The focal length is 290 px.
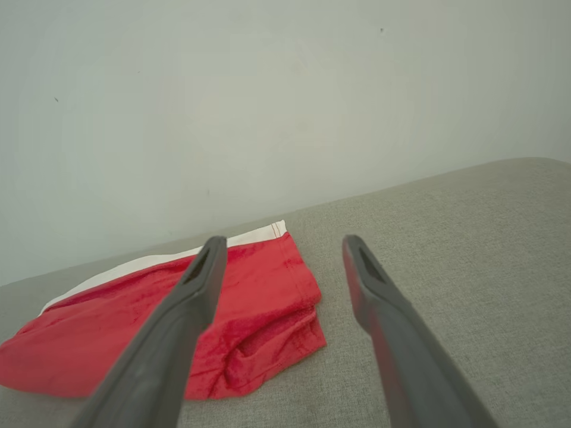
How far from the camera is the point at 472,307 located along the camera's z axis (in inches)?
8.62

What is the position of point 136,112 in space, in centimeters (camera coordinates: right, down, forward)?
(-26.1, -17.9, 51.2)

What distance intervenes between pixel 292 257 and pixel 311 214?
0.406ft

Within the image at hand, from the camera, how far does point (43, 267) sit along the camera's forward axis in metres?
0.679

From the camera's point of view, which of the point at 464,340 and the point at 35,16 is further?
the point at 35,16

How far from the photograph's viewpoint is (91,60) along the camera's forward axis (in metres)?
0.471

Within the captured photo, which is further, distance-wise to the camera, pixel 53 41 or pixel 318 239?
pixel 53 41

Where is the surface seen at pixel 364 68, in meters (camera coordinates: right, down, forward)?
(0.132, -0.244, 0.481)

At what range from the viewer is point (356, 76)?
0.487 metres

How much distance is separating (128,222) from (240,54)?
0.407 meters

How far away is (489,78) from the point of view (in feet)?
1.591

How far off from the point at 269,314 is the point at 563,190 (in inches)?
14.48

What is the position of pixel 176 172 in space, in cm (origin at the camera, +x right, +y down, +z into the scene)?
(-20.9, -8.1, 56.6)

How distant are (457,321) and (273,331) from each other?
0.139m

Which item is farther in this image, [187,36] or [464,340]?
[187,36]

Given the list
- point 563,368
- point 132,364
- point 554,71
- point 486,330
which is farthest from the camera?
point 554,71

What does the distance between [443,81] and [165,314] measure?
0.573 metres

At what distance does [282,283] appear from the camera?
0.269 meters

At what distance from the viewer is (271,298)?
10.00 inches

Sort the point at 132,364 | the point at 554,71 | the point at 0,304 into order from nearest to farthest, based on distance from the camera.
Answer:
the point at 132,364
the point at 0,304
the point at 554,71

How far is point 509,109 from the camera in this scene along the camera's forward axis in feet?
1.668

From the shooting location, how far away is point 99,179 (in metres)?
0.572

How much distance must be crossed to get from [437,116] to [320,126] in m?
0.214
